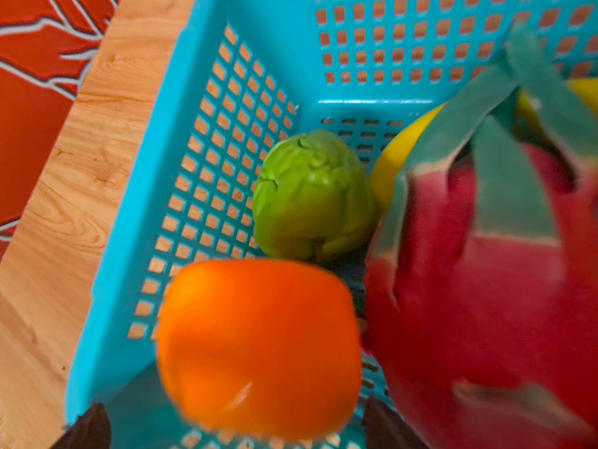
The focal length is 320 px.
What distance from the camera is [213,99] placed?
0.176 metres

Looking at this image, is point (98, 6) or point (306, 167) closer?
point (306, 167)

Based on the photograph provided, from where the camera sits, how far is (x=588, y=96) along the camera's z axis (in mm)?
166

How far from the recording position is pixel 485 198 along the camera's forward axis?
0.127m

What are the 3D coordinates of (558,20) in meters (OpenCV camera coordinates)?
(0.119, -0.090, 0.182)

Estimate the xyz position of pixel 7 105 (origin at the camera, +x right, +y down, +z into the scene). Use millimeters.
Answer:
(-349, -136, 327)

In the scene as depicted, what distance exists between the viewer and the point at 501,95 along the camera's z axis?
16.4cm

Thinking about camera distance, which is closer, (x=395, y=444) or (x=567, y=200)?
(x=395, y=444)

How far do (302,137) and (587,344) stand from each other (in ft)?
0.437

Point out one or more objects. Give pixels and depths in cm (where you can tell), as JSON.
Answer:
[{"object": "blurred orange", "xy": [258, 350]}, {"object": "dragon fruit", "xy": [494, 304], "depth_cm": 11.4}]

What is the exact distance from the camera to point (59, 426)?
23.9 cm

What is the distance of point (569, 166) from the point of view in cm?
13.6

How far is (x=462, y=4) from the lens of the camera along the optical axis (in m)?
0.185

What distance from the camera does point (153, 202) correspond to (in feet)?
0.473

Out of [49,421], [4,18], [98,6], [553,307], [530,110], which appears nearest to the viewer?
[553,307]

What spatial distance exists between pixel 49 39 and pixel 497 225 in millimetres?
494

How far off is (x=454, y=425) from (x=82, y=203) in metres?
0.347
